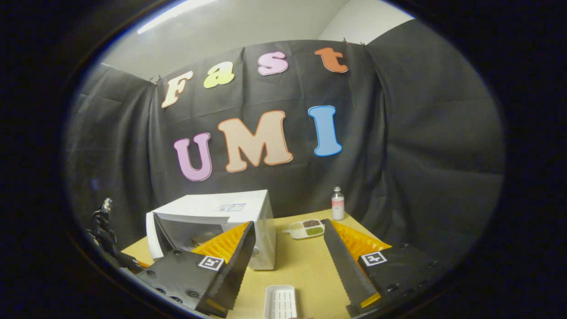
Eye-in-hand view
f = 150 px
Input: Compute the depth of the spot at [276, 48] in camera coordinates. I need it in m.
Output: 0.902 m.
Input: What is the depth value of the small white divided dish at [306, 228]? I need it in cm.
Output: 62.5 cm.
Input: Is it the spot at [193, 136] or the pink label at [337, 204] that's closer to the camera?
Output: The pink label at [337, 204].
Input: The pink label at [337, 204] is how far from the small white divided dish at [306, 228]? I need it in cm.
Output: 19.6 cm.
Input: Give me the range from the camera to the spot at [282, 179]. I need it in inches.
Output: 32.8 in.
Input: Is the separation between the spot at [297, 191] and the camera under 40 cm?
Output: No.
